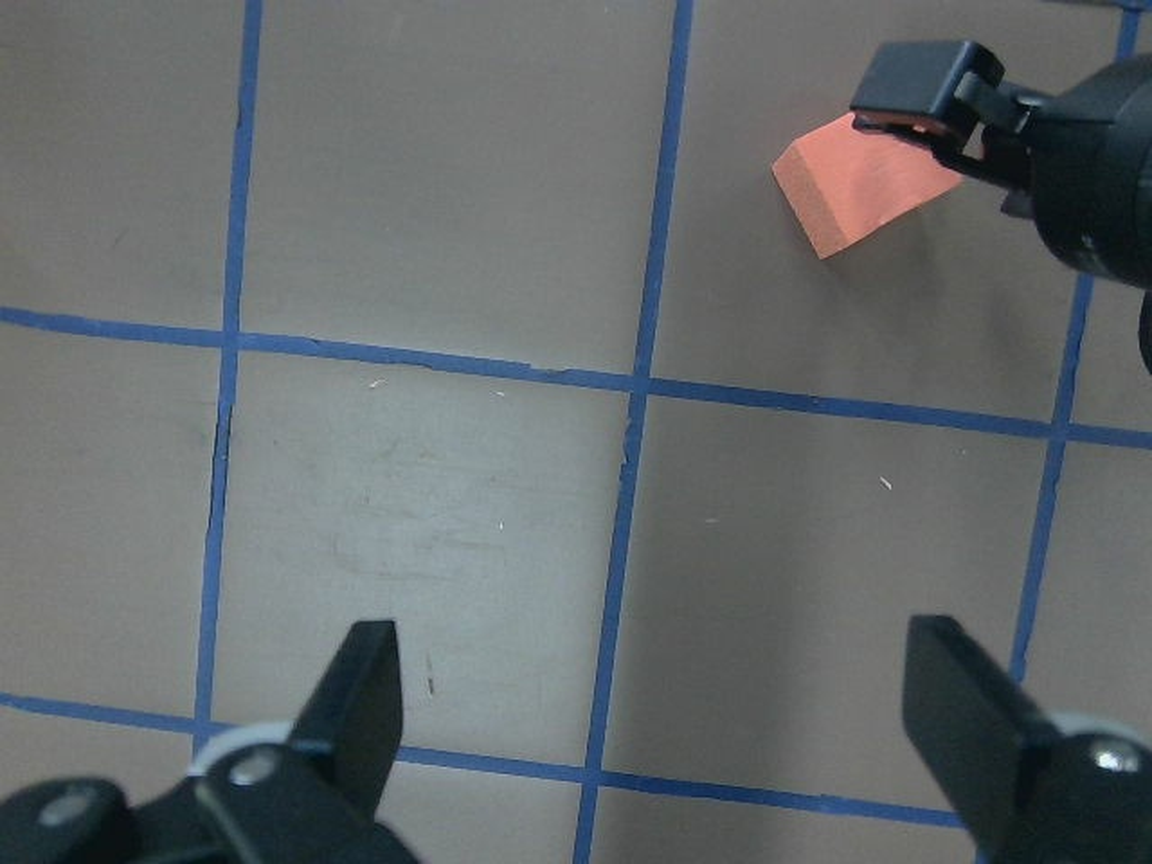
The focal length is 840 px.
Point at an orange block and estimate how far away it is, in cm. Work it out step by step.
Position in the image: (846, 180)
Edge pixels: (837, 121), (892, 220)
Size in pixels = sqrt((892 - 837)^2 + (220 - 121)^2) = 113 px
Real size ≈ 5.6 cm
Depth = focal length * real size / size in pixels = 840 * 5.6 / 113 = 41.6 cm
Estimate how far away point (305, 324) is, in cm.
48.7
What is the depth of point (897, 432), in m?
0.48
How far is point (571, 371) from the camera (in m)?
0.49
